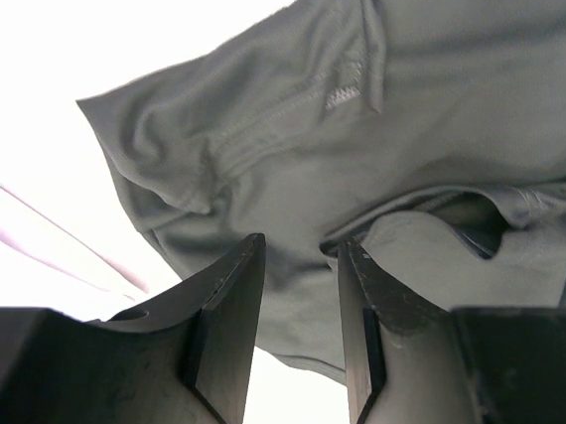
Verify: TCP axis passes within 3 cm of the crumpled shirt near (447,73). (Y/N)
=> N.
Going 13 cm along the direction the fingers point: short of the crumpled shirt near (447,73) still? (Y/N)
=> N.
